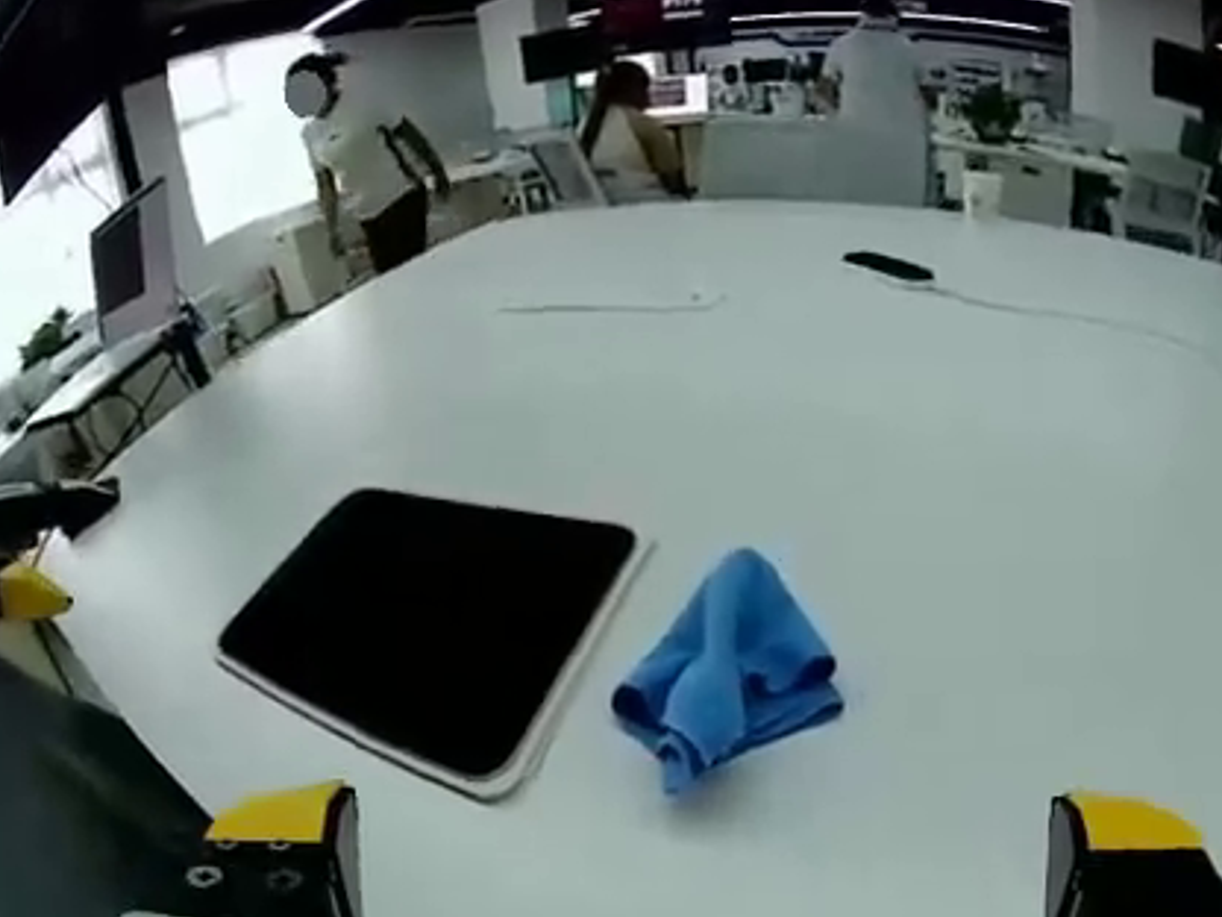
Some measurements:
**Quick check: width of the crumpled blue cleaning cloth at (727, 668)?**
Roughly 8.5 cm

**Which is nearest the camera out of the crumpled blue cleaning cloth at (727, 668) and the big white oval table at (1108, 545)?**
The crumpled blue cleaning cloth

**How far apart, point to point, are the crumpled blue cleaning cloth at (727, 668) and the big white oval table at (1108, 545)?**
Roughly 22.3 cm

